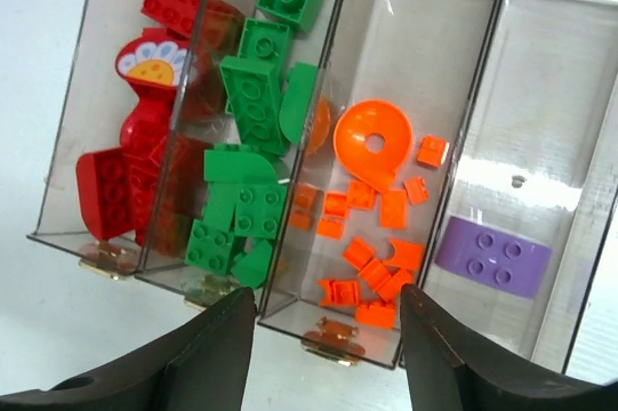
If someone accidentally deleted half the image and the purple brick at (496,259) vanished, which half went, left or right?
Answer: right
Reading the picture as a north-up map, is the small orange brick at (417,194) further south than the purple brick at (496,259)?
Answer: no
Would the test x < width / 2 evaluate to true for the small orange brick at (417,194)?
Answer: no
